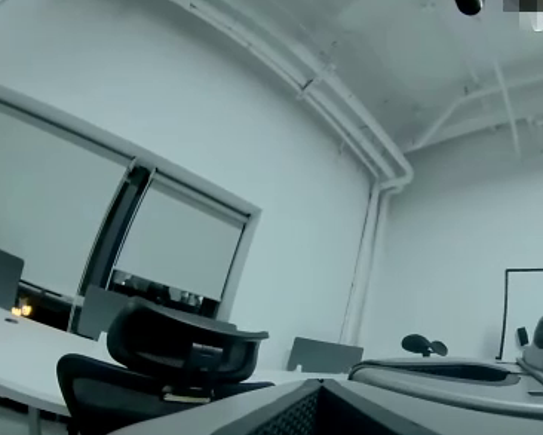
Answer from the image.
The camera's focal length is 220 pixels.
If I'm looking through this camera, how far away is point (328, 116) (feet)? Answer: The camera is 5.9ft from point (328, 116).
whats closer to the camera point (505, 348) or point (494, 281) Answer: Point (505, 348), it seems.
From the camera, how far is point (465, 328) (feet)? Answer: Estimated at 3.7ft.
